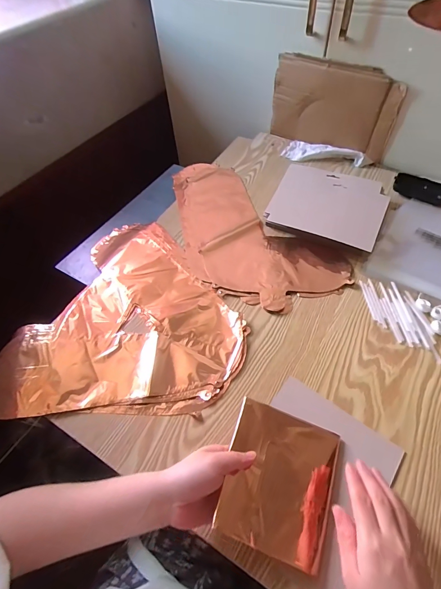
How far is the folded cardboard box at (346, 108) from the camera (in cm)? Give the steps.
Opposite edges: (274, 81), (397, 118)
Real span ~ 28.7 cm
Span in the image = sqrt((397 - 274)**2 + (118 - 81)**2) = 128 px
Focal length ~ 320 px
Depth = focal length * real span / span in the image = 320 * 28.7 / 128 = 71.8 cm
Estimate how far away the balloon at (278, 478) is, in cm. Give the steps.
Opposite edges: (293, 416), (263, 553)
Real span ~ 16.1 cm
Span in the image = sqrt((293 - 263)**2 + (553 - 416)**2) = 140 px
Depth = focal length * real span / span in the image = 320 * 16.1 / 140 = 36.8 cm
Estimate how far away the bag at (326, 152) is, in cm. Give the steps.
Opposite edges: (280, 153), (371, 160)
Real span ~ 21.2 cm
Span in the image = sqrt((371 - 280)**2 + (160 - 153)**2) = 91 px
Depth = focal length * real span / span in the image = 320 * 21.2 / 91 = 74.5 cm
